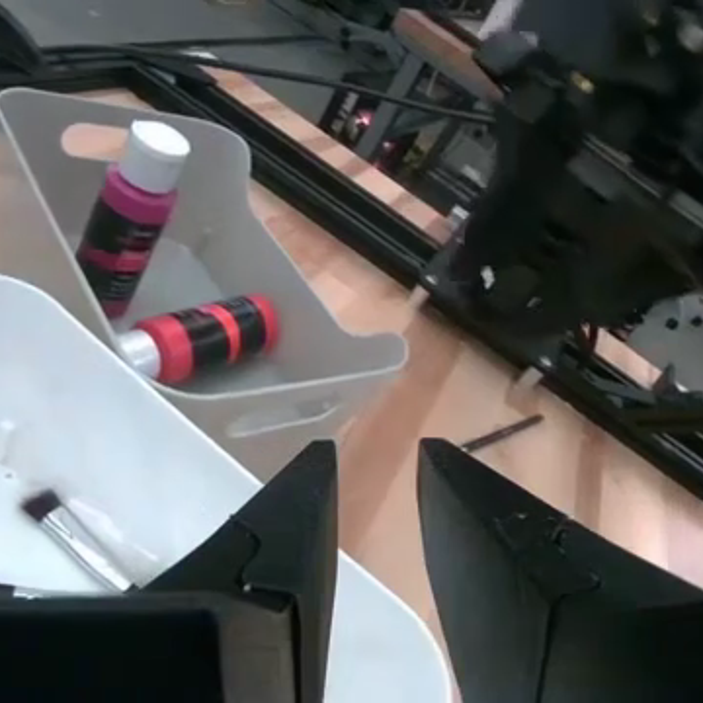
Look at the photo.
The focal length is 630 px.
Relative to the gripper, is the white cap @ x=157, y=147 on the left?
Yep

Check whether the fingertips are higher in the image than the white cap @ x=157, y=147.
Nope.

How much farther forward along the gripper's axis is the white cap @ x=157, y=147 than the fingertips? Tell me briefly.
0.190 m.

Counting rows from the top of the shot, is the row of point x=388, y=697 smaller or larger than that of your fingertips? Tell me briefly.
The row number is larger for point x=388, y=697.

